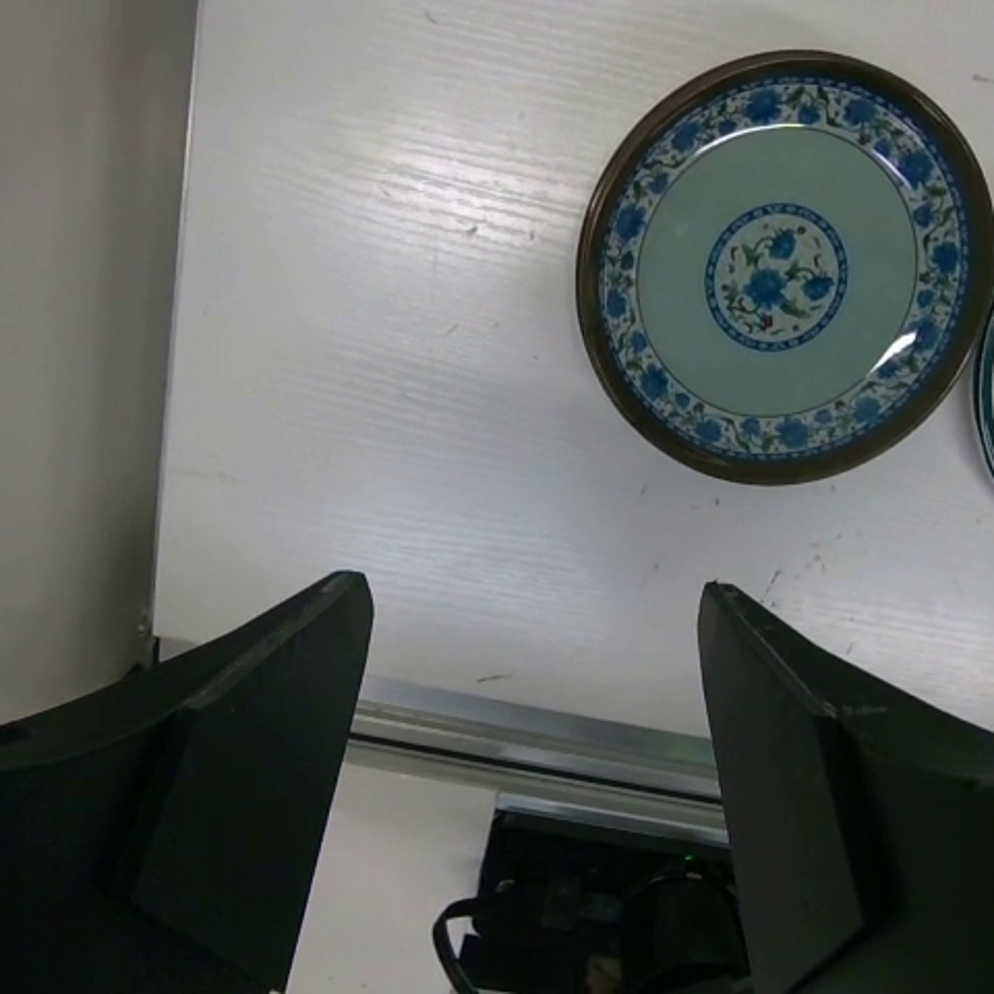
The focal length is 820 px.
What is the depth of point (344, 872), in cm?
39.6
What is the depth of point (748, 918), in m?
0.110
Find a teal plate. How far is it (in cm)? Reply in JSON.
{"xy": [783, 278], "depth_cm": 30.3}
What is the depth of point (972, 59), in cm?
30.1
